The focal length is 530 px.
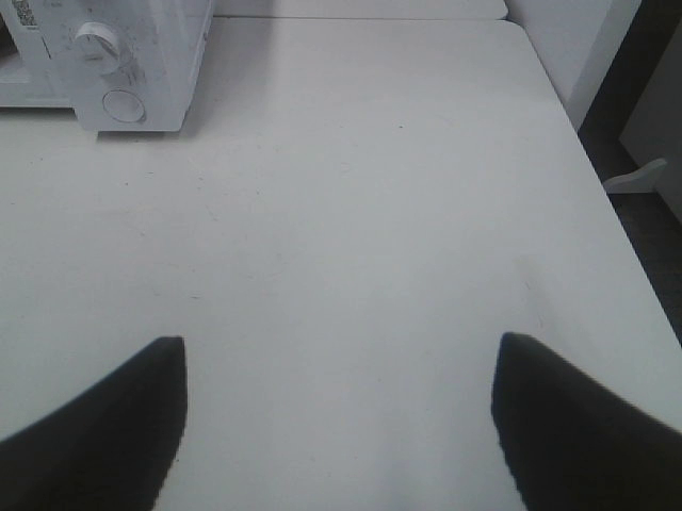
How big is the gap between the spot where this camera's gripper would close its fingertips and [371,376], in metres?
0.26

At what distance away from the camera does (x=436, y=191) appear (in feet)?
1.62

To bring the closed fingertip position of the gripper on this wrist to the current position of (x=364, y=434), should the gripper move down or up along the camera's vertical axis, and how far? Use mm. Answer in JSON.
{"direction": "down", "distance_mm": 98}

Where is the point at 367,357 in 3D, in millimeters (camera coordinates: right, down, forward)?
(19, 88, 379)

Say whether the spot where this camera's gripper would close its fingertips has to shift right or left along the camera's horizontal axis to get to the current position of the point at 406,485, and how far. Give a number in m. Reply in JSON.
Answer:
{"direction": "right", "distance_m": 0.040}

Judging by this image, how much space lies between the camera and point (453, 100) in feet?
1.92

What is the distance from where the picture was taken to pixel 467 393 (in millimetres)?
364

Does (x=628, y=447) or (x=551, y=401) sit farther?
(x=551, y=401)

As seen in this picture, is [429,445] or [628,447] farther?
[429,445]

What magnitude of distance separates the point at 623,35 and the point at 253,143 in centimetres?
38.4

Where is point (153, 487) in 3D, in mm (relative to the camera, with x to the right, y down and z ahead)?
(-35, 47, 101)

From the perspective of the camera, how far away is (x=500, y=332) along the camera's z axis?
0.40 metres

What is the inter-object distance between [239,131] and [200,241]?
0.475 feet

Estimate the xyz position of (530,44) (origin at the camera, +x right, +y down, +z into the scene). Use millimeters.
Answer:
(236, -237, 668)

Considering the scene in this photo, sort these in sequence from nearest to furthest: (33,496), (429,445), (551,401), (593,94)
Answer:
(33,496) → (551,401) → (429,445) → (593,94)

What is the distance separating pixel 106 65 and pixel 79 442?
0.42m

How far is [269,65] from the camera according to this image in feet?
2.03

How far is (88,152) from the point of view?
51.2 cm

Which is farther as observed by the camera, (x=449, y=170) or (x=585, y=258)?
(x=449, y=170)

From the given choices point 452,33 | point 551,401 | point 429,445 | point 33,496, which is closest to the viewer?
point 33,496

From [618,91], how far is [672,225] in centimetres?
54.8

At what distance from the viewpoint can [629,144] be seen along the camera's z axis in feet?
4.93

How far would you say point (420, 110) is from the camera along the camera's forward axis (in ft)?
1.88

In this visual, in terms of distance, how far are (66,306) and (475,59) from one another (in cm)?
51.2

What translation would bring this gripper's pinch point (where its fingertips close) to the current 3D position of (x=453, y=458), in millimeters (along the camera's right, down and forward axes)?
(70, 109, 215)

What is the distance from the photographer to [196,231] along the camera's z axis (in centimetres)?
45.3

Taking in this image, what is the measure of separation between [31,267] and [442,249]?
0.33 meters
